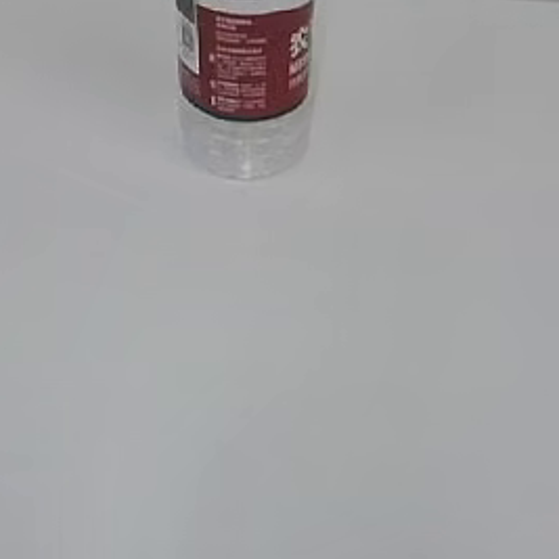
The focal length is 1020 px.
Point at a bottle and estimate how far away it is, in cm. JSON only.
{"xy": [246, 11], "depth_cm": 42.6}
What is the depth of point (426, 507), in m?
0.387
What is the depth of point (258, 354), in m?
0.430
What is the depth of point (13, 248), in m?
0.461
